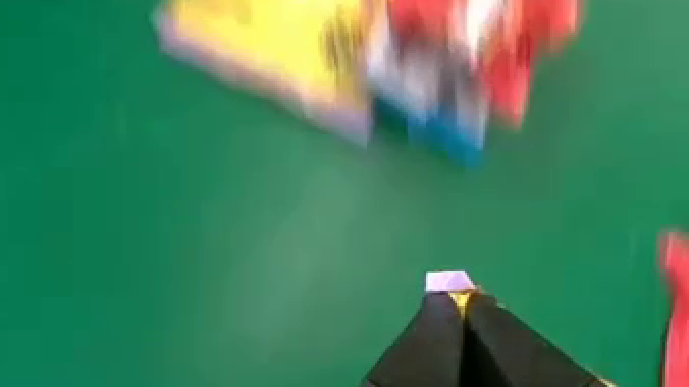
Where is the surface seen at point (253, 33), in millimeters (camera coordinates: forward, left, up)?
(250, 33, 59)

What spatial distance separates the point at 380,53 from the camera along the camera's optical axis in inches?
9.96

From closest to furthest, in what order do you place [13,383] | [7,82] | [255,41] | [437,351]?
[437,351]
[13,383]
[7,82]
[255,41]

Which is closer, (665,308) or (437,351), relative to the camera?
(437,351)

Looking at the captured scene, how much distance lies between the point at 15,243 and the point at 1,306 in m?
0.020

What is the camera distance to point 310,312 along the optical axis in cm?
23.5

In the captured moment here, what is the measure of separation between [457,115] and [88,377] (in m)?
0.162

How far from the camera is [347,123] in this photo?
0.255 m

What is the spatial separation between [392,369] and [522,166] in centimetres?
21.2

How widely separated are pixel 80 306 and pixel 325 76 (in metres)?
0.117

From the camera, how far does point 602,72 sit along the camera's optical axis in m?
0.299

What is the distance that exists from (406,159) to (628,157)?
10.9 cm

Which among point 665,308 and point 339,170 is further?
point 665,308

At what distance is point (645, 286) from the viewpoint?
0.275 m

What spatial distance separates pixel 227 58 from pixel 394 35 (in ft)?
0.208

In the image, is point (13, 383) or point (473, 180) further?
point (473, 180)

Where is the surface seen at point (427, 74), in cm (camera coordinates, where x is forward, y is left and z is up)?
(25.8, -3.3, 4.6)

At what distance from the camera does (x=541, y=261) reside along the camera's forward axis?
265 mm

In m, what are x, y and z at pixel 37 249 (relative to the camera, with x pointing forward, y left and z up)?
(0.218, 0.097, -0.018)

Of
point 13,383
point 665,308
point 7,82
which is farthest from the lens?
point 665,308

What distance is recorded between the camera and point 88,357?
214 mm

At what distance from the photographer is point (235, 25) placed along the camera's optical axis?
249 millimetres

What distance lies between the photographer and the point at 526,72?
258 millimetres
